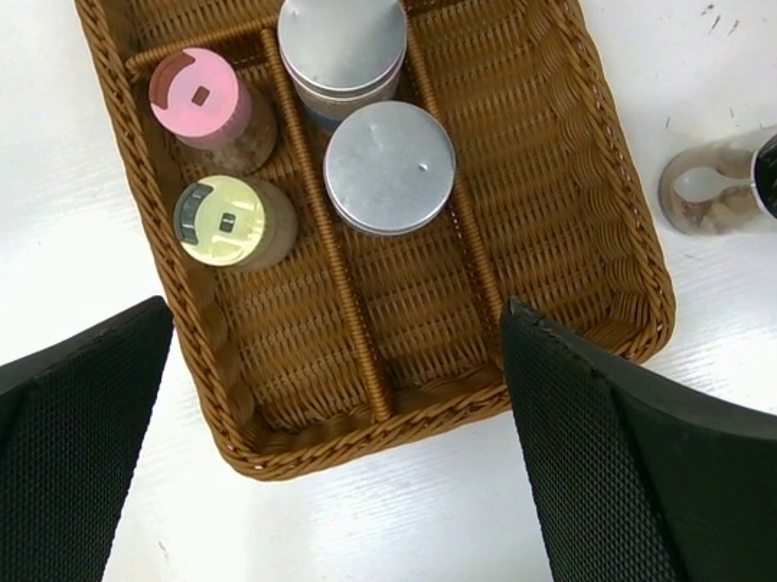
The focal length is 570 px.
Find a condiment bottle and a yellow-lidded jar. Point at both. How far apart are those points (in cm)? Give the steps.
Condiment bottle: at (218, 114), depth ≈ 29.1 cm
Yellow-lidded jar: at (234, 222), depth ≈ 28.9 cm
Gap across the image ≈ 5.6 cm
Depth gap = 29.1 - 28.9 = 0.2 cm
Total distance = √(gap across the image² + depth gap²) = √(5.6² + 0.2²) = 5.6 cm
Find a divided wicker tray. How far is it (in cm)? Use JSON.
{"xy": [336, 355], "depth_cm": 39.6}
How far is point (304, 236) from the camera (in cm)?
39.8
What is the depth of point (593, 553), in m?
0.089
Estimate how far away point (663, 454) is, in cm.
6.8
